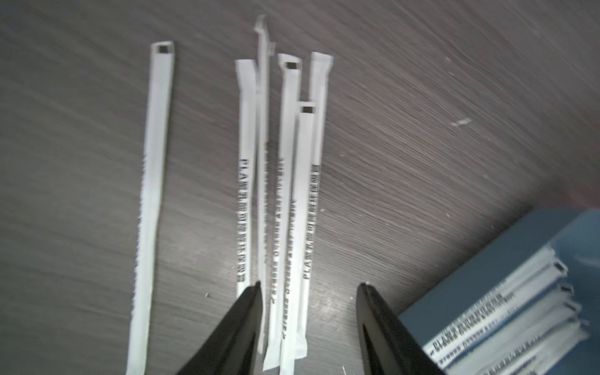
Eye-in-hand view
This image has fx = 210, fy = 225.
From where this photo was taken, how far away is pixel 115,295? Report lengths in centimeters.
15
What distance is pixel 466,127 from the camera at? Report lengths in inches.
8
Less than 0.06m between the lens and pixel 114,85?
No
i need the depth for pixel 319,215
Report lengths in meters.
0.18
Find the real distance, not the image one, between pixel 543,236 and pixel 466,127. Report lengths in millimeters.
113
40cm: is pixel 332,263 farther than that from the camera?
No
